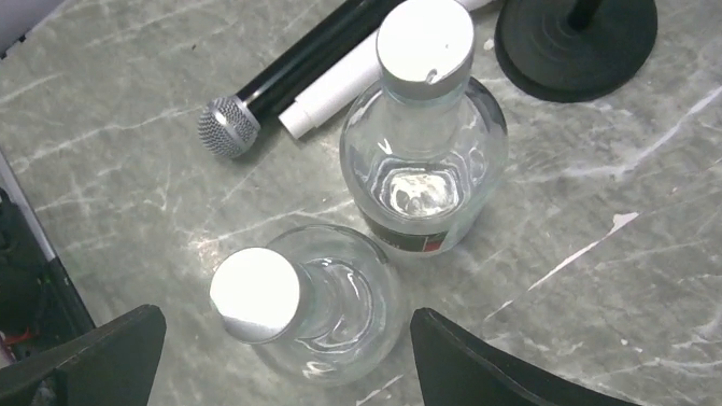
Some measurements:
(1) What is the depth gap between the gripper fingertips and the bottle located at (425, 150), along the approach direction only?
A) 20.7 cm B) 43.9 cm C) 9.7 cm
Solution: C) 9.7 cm
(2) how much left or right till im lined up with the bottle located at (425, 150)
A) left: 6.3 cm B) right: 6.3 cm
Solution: B) right: 6.3 cm
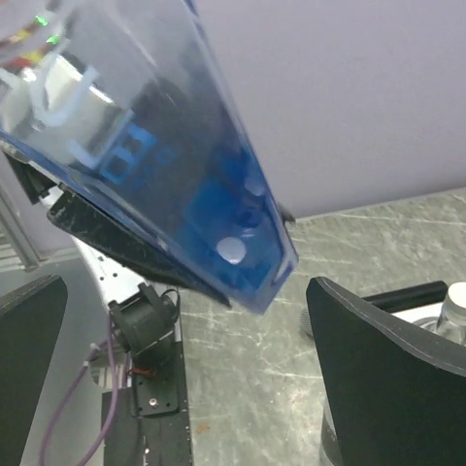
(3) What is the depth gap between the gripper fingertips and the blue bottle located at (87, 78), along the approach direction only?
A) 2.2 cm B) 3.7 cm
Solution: B) 3.7 cm
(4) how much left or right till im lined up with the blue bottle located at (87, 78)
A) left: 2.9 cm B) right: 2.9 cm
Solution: A) left: 2.9 cm
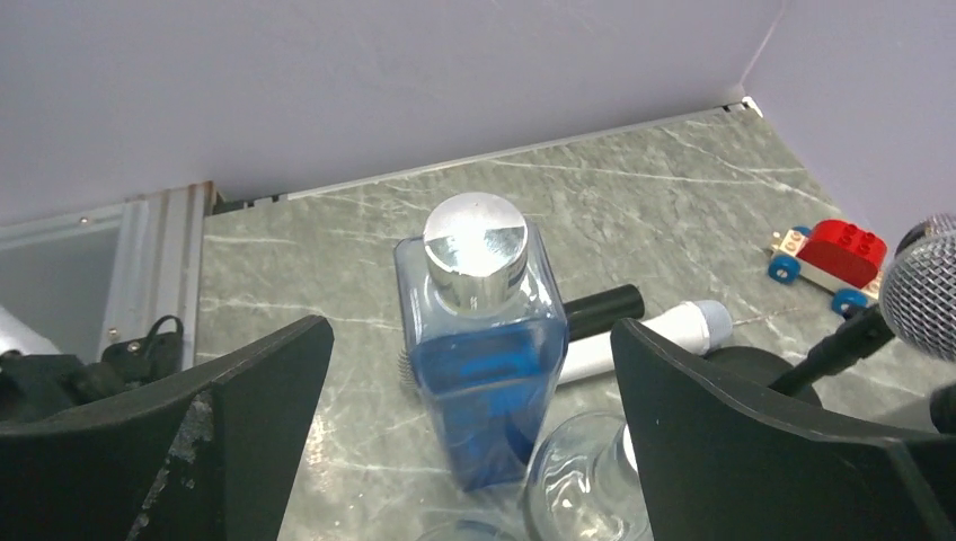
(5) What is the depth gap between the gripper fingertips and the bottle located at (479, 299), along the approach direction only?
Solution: 1.4 cm
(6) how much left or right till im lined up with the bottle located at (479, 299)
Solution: Right: 0.3 cm
